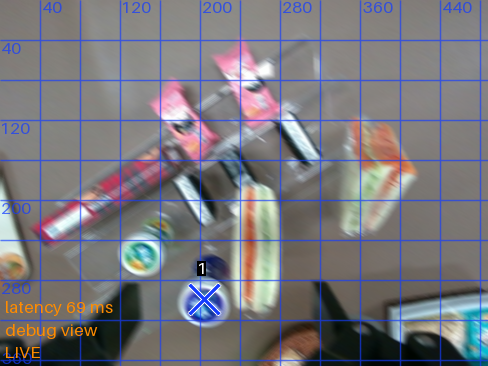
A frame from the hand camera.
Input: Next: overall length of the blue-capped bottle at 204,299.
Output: 3.6in
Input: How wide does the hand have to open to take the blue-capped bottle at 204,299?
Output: 2.0in
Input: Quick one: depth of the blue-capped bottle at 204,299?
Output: 13.2in
